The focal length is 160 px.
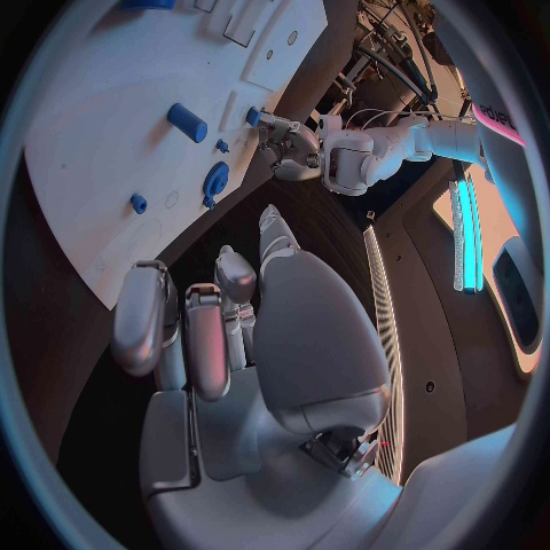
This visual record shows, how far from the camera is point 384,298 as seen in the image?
5.199ft

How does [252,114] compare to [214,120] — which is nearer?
[214,120]

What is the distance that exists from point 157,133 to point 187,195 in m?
0.12

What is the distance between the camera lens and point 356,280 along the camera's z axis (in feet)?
5.86

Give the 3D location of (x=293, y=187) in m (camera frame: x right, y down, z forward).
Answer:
(0.273, -0.839, 1.722)

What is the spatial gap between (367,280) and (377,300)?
36.2cm

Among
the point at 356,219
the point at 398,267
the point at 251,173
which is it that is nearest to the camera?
the point at 251,173

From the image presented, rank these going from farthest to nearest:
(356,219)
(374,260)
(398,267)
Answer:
(356,219) > (374,260) > (398,267)

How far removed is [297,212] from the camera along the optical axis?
1553mm

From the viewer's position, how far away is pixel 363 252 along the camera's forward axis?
228.5 cm

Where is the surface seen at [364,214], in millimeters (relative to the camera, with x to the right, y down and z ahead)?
(1771, -911, 2519)

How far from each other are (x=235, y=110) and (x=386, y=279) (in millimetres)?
2198

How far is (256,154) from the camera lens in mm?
374

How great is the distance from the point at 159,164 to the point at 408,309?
1.94 metres

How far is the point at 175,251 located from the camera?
0.31 meters

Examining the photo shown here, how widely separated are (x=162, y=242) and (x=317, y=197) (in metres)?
2.16

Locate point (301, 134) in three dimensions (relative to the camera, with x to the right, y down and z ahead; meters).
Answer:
(0.054, -0.196, 0.224)

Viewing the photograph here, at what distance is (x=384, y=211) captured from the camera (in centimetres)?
239.3

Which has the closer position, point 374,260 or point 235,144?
point 235,144

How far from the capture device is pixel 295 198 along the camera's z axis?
5.360 feet

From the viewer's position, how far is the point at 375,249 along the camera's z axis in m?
2.18

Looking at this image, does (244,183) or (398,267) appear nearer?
(244,183)

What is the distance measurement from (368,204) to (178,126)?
3.16m
